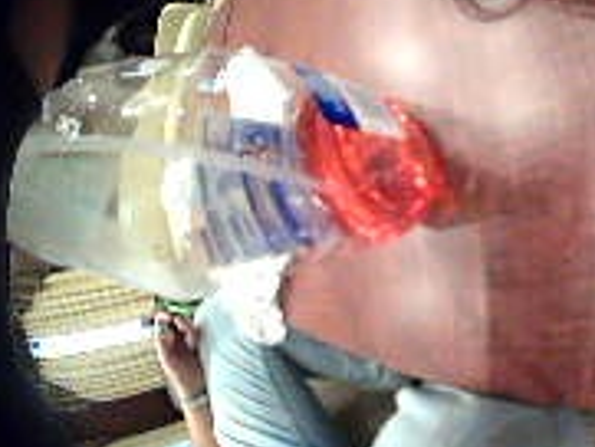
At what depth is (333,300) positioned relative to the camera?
9.76 inches

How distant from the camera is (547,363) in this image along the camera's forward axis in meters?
0.093

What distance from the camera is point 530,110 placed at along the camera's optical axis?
0.090 metres

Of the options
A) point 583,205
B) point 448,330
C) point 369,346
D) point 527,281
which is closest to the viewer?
point 583,205

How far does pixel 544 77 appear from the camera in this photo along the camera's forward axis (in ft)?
0.258

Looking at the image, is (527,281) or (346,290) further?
(346,290)

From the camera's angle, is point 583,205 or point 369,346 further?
point 369,346

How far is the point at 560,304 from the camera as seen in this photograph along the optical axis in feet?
0.287

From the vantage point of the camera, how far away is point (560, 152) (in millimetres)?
81

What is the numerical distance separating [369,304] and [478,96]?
0.565 feet

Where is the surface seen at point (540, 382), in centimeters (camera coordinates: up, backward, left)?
(-10.6, -9.6, -13.0)

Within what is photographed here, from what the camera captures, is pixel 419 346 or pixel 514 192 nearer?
pixel 514 192

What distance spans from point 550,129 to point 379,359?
213 mm

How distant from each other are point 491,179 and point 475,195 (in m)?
0.014

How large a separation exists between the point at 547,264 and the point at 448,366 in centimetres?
9.9

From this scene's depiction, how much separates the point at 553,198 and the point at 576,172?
1.8 cm

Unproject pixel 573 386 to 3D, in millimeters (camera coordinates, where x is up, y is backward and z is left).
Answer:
(-107, -78, -142)

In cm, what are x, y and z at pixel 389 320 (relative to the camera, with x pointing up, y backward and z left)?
(-7.7, -19.3, -6.6)

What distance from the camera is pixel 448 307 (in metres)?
0.149

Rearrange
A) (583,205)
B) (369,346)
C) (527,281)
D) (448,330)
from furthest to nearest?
(369,346)
(448,330)
(527,281)
(583,205)

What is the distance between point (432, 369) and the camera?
0.161m

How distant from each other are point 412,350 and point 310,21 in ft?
1.055

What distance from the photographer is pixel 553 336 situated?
0.090 meters
